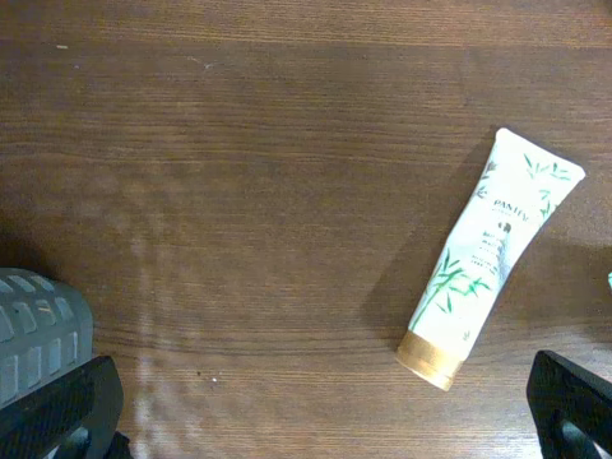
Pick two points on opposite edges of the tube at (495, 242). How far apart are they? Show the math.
Real size ≈ 21.2 cm
Opposite edges: (426, 379), (543, 150)
Size in the image = √((543 − 426)² + (379 − 150)²) = 257 px
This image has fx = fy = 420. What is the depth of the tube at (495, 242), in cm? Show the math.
Distance = focal length × real size ÷ size in the image = 420 × 21.2 ÷ 257 = 34.6 cm
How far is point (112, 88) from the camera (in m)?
0.358
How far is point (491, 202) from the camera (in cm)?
33.7
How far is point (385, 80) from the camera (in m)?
0.360
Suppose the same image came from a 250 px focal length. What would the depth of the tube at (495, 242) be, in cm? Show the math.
Distance = focal length × real size ÷ size in the image = 250 × 21.2 ÷ 257 = 20.6 cm
